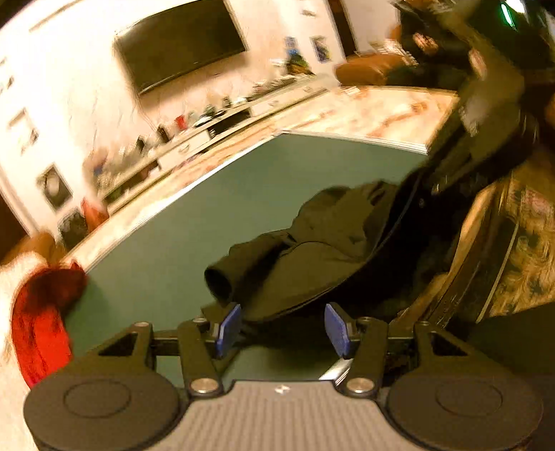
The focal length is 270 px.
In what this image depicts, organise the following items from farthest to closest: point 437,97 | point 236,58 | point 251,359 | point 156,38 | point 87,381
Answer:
point 236,58, point 156,38, point 437,97, point 251,359, point 87,381

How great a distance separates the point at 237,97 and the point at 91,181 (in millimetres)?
1599

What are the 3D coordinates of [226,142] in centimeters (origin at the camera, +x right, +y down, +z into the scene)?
(-19.6, -31.6, 97.0)

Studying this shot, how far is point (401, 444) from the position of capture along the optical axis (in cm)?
3.4

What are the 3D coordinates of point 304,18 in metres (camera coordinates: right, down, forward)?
(0.292, -2.420, 2.400)

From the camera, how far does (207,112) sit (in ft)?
7.343

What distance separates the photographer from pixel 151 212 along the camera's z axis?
2.245ft

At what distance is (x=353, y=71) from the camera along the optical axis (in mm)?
1542

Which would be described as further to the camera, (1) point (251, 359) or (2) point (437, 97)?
(2) point (437, 97)

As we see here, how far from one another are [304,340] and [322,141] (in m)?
0.511

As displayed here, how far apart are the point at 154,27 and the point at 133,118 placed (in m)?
0.865

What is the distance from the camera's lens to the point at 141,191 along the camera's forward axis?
2013 millimetres

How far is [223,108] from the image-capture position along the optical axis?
7.440ft

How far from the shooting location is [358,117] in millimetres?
728

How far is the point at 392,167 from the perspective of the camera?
455 millimetres

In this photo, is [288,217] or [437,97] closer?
[288,217]

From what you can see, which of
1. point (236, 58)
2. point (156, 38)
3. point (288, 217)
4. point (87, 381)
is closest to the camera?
point (87, 381)

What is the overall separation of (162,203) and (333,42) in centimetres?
317.1

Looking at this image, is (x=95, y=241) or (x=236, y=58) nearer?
(x=95, y=241)

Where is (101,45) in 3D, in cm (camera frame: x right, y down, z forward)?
(-154.3, -159.2, 152.6)

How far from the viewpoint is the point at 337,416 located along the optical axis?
0.045 m

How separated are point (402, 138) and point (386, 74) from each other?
43.27 inches

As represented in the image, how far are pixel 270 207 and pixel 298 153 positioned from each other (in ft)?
0.692
